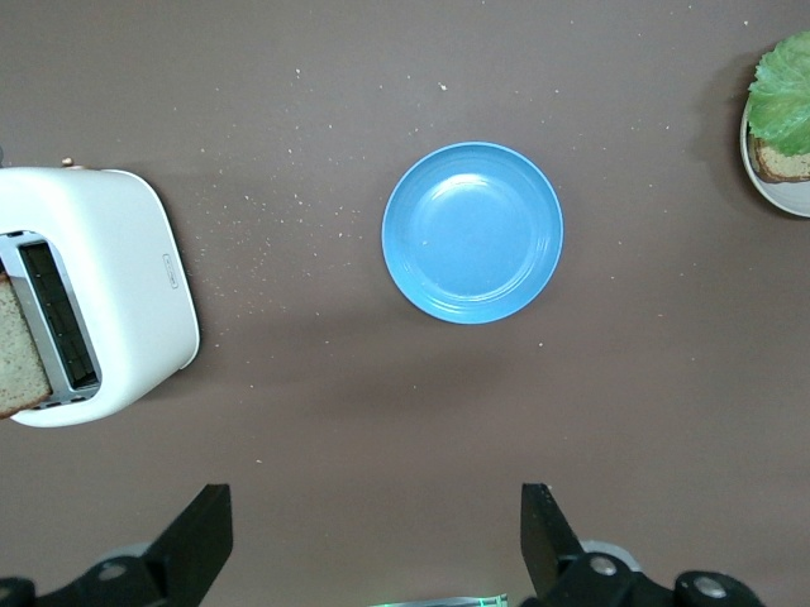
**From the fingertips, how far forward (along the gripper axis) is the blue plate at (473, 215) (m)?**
0.393 metres

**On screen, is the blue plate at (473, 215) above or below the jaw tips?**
above

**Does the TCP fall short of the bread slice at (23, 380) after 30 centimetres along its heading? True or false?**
false

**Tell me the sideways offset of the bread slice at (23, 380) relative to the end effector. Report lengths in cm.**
left: 30.7 centimetres

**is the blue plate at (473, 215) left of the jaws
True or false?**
false

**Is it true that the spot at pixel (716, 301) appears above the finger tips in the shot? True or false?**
true

